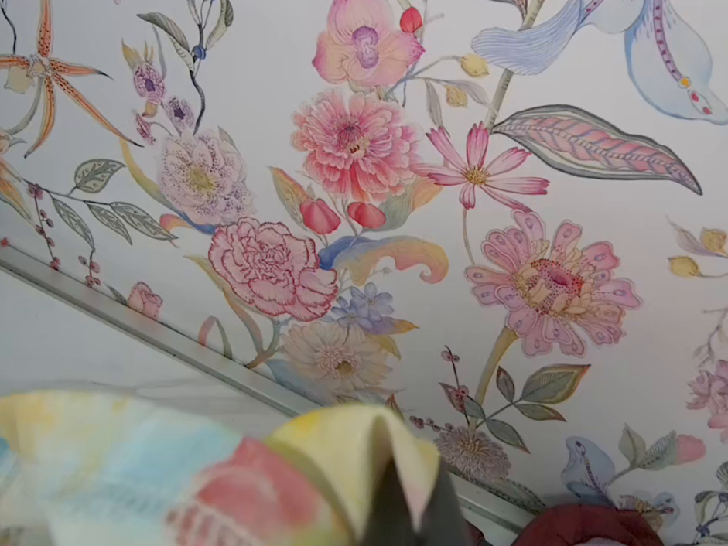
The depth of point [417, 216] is 19 in.
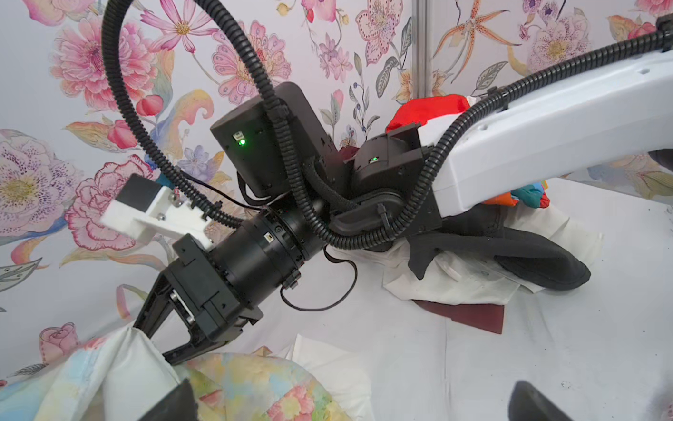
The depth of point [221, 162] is 24 in.
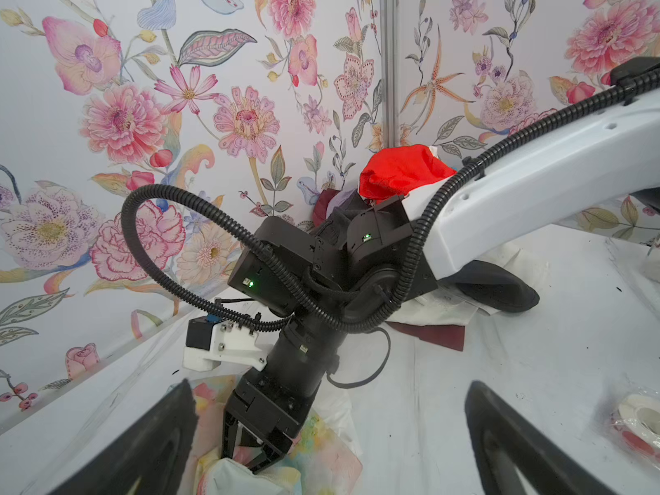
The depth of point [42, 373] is 19 in.
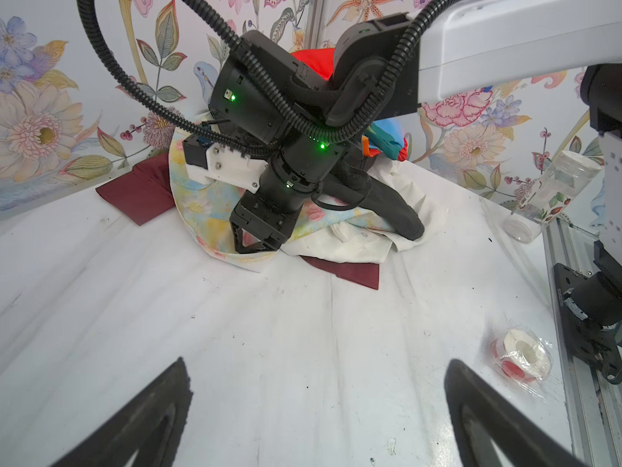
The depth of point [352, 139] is 9 in.
